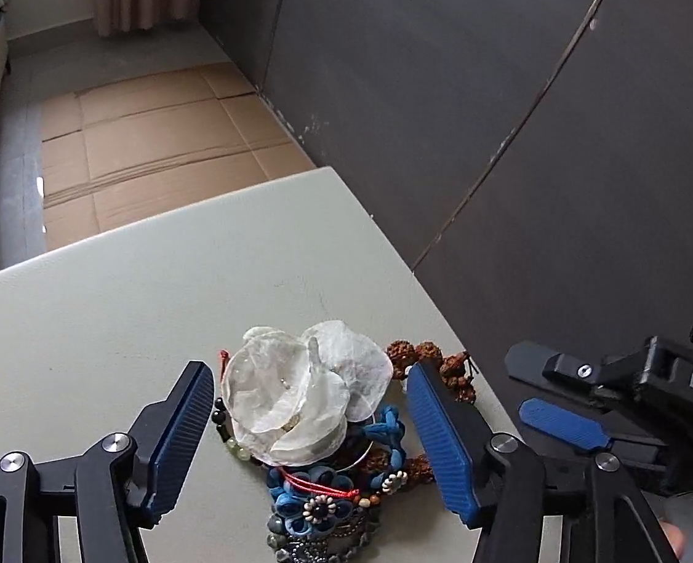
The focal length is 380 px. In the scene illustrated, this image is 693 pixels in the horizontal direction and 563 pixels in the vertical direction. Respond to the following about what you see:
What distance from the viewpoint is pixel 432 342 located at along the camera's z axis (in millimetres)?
245

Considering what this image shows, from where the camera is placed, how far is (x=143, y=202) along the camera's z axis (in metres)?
0.735

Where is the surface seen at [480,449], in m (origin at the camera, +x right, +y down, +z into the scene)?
(0.031, 0.038, 0.077)

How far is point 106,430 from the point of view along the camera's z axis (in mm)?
158

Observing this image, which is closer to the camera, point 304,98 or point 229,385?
point 229,385

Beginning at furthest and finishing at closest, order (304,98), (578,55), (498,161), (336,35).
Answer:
(304,98), (336,35), (498,161), (578,55)

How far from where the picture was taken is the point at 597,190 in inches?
16.48

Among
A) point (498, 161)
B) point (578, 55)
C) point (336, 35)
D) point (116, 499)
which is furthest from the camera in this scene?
point (336, 35)

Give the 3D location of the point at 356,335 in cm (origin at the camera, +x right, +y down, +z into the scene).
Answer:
(0.6, 3.1, 21.3)

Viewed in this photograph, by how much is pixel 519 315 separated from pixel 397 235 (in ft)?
1.008

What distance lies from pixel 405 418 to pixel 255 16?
1.157 metres

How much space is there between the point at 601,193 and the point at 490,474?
0.490 metres

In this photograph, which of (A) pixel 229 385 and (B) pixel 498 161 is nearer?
(A) pixel 229 385

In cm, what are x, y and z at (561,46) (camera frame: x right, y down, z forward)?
(29.6, -30.4, 37.2)

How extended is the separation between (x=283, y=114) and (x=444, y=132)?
56.0cm

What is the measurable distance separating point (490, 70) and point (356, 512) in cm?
57.2

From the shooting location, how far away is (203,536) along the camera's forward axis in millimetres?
148

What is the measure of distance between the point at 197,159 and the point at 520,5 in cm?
77.6

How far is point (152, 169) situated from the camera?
788 millimetres

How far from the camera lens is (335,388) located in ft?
0.604

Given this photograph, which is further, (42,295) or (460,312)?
(460,312)

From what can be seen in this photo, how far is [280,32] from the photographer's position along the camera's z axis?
848mm

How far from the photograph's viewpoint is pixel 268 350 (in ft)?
0.617
